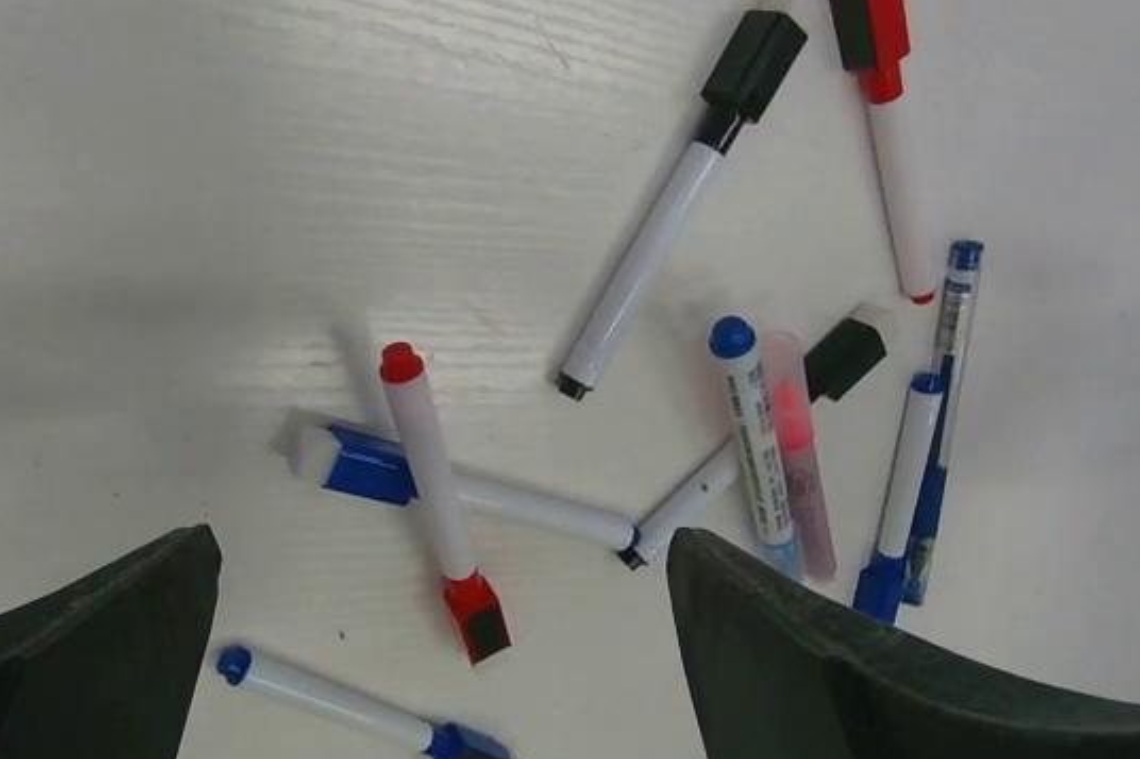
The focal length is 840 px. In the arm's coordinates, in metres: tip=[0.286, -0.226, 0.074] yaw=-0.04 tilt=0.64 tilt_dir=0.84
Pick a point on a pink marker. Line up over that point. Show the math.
Pink marker: at (788, 383)
Going straight down, the gripper lands at: (349, 439)
Gap right in the image ~ 0.121 m
Gap up in the image ~ -0.001 m
Image right, in the arm's axes = (cos(yaw), sin(yaw)) = (cos(-0.04), sin(-0.04)) = (0.999, -0.040)
Image up, in the arm's axes = (-sin(yaw), cos(yaw)) = (0.040, 0.999)
Move = gap right * image right + gap up * image up = 0.121 * (0.999, -0.040) + (-0.001) * (0.040, 0.999) = (0.121, -0.006) m
New position = tip + move = (0.286, -0.226) + (0.121, -0.006) = (0.407, -0.232) m
Distance to move = sqrt(0.121**2 + (-0.006)**2) = 0.121 m
Lined up before moving (within 0.02 m)? 0.121 >= 0.02, so no
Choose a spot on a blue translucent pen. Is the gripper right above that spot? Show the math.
Blue translucent pen: at (966, 256)
Going straight down, the gripper lands at: (349, 439)
Gap right in the image ~ 0.206 m
Gap up in the image ~ 0.025 m
Image right, in the arm's axes = (cos(yaw), sin(yaw)) = (cos(-0.04), sin(-0.04)) = (0.999, -0.040)
Image up, in the arm's axes = (-sin(yaw), cos(yaw)) = (0.040, 0.999)
Move = gap right * image right + gap up * image up = 0.206 * (0.999, -0.040) + 0.025 * (0.040, 0.999) = (0.207, 0.017) m
New position = tip + move = (0.286, -0.226) + (0.207, 0.017) = (0.493, -0.209) m
Distance to move = sqrt(0.207**2 + 0.017**2) = 0.208 m
Lined up (within 0.02 m)? 0.208 >= 0.02, so no
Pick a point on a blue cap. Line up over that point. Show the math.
Blue cap: at (734, 336)
Going straight down, the gripper lands at: (349, 439)
Gap right in the image ~ 0.095 m
Gap up in the image ~ 0.017 m
Image right, in the arm's axes = (cos(yaw), sin(yaw)) = (cos(-0.04), sin(-0.04)) = (0.999, -0.040)
Image up, in the arm's axes = (-sin(yaw), cos(yaw)) = (0.040, 0.999)
Move = gap right * image right + gap up * image up = 0.095 * (0.999, -0.040) + 0.017 * (0.040, 0.999) = (0.096, 0.013) m
New position = tip + move = (0.286, -0.226) + (0.096, 0.013) = (0.382, -0.213) m
Distance to move = sqrt(0.096**2 + 0.013**2) = 0.097 m
Lined up before moving (within 0.02 m)? 0.097 >= 0.02, so no
